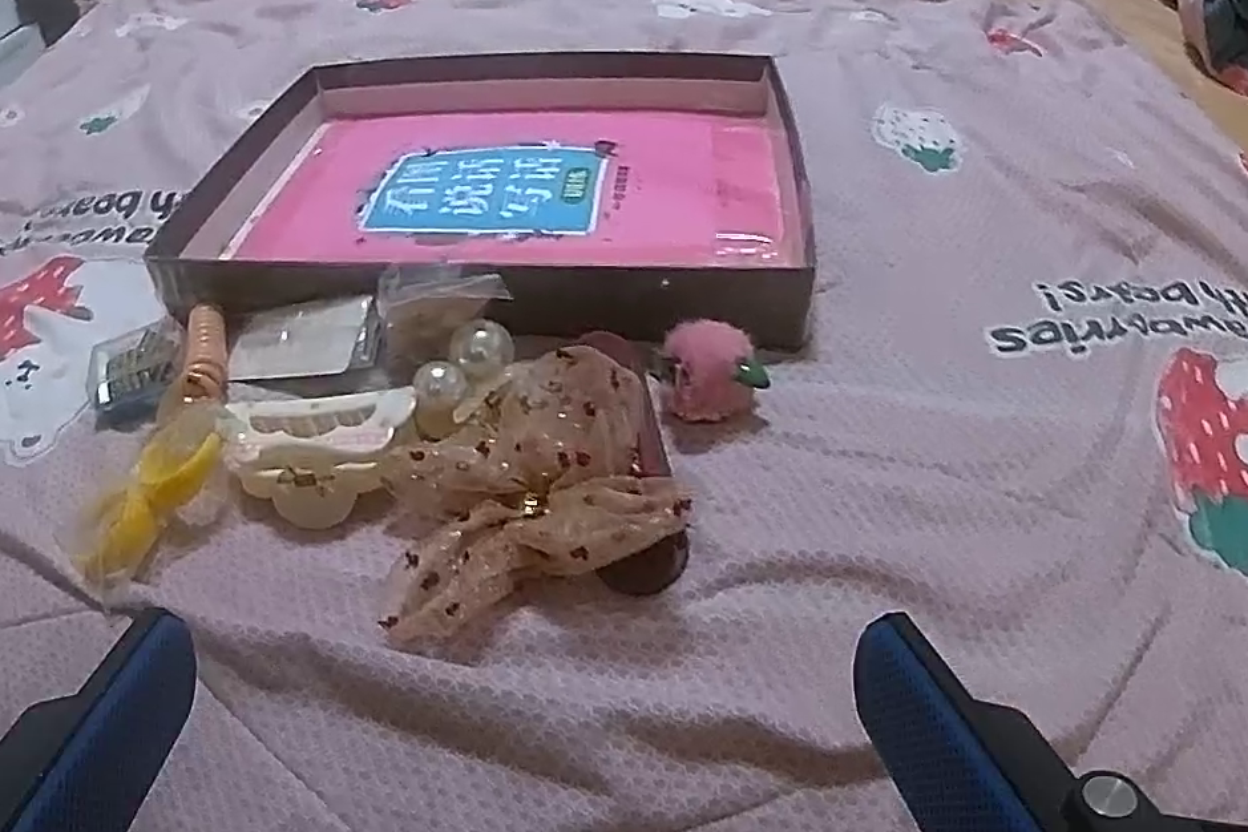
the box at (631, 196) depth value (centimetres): 41.5
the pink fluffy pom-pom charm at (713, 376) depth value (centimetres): 28.1
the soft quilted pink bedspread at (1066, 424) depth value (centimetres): 26.6
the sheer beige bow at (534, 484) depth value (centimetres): 26.0
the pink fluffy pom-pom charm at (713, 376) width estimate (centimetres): 3.4
